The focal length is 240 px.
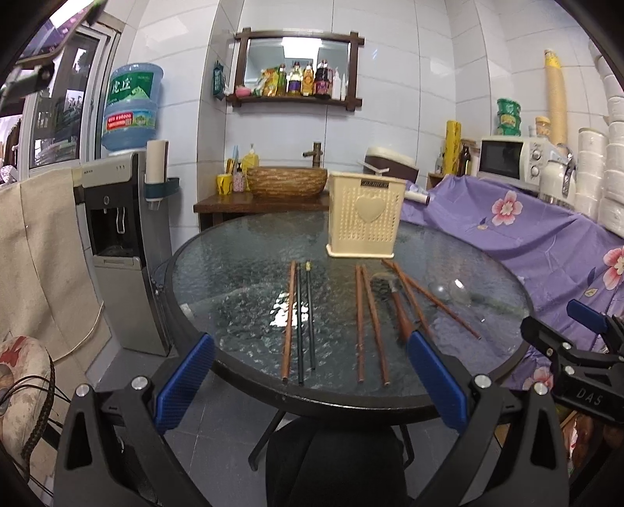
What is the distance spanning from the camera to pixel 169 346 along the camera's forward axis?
0.987 m

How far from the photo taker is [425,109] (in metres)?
1.196

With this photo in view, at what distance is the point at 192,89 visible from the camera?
2.498ft

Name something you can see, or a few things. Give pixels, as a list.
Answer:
- slick glass tabletop [234, 289]

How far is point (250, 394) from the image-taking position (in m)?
0.196

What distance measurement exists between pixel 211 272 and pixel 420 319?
0.329 meters

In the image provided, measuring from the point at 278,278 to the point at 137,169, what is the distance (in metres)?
0.764

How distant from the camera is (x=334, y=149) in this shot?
1.305 meters

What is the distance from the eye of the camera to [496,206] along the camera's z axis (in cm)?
77.6

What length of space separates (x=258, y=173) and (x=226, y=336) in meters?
0.869

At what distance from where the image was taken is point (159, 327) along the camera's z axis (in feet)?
3.010

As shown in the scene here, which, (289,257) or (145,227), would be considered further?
(145,227)

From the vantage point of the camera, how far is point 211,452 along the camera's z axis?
0.588 m

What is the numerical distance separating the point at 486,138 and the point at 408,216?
68.8cm

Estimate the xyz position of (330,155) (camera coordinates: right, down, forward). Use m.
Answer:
(0.110, -0.645, 1.318)

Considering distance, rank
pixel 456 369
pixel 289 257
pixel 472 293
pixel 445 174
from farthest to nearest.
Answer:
pixel 445 174 → pixel 289 257 → pixel 472 293 → pixel 456 369

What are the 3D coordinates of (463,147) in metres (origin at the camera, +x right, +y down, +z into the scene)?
(0.860, -0.660, 1.038)

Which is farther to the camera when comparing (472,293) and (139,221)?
(139,221)
